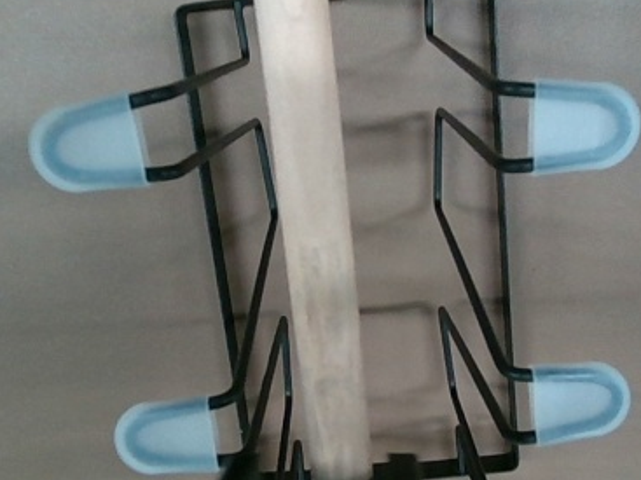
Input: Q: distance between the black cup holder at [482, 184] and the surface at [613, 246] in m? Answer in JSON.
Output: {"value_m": 0.068}
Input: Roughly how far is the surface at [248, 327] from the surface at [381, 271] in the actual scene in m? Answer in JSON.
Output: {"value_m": 0.068}
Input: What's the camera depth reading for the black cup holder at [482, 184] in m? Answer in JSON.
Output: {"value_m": 0.299}
